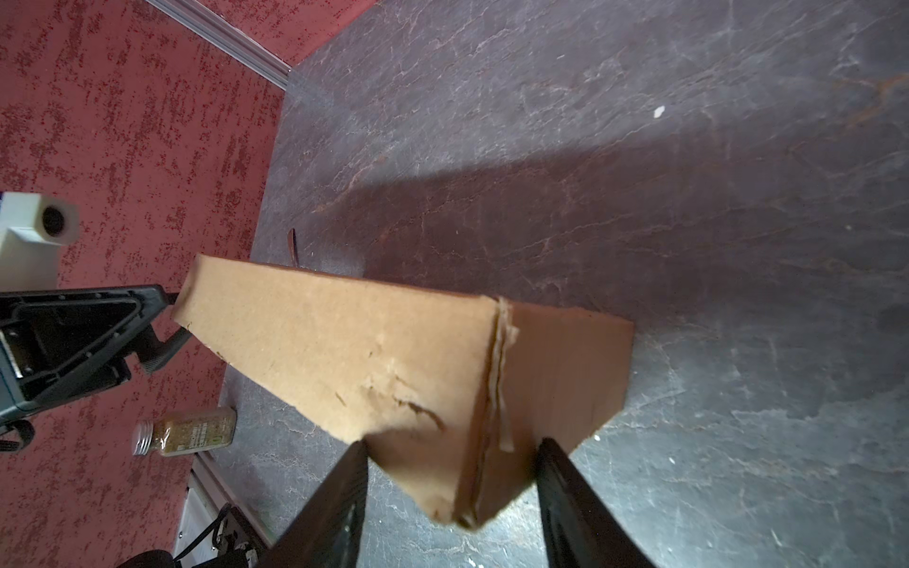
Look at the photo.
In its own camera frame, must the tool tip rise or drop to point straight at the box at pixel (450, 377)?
up

